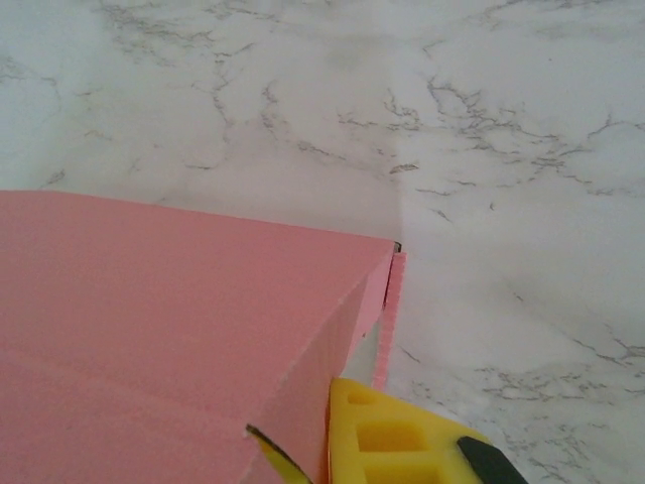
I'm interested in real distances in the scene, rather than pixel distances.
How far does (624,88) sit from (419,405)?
0.192 m

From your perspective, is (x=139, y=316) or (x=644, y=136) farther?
(x=644, y=136)

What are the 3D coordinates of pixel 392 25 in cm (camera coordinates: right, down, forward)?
(4.5, -14.1, 25.4)

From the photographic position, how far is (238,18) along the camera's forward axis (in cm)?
28.7

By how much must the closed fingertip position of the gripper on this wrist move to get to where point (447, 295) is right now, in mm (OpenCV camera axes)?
(57, -13, 88)

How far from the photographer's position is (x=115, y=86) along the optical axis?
0.285 m

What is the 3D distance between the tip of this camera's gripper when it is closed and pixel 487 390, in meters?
0.101

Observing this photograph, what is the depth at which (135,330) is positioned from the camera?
0.085 m

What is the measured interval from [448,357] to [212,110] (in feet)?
0.669

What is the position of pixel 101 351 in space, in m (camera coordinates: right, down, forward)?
(-0.044, 0.021, 0.077)

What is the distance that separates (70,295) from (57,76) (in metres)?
0.287

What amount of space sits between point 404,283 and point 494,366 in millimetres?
52

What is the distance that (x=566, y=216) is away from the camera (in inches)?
7.26

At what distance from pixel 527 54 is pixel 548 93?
0.030 metres

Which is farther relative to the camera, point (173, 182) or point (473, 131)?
point (173, 182)

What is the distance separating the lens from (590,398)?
15.5 cm

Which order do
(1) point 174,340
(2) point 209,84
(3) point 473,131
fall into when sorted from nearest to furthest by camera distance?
(1) point 174,340 < (3) point 473,131 < (2) point 209,84

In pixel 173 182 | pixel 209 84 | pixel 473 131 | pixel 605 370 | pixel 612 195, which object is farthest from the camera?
pixel 209 84

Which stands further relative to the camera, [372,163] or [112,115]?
[112,115]

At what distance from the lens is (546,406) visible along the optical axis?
157mm

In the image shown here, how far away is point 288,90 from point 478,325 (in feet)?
0.581

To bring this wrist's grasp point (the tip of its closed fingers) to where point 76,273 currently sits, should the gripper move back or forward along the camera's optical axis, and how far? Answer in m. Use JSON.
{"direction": "forward", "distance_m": 0.018}

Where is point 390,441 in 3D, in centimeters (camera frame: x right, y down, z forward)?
(1.2, 3.6, 7.2)

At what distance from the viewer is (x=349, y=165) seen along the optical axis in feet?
0.718

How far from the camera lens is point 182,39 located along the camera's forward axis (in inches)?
11.42

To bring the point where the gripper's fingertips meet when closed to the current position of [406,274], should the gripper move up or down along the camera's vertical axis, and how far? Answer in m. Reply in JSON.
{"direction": "up", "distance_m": 0.022}

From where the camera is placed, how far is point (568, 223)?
0.601 feet
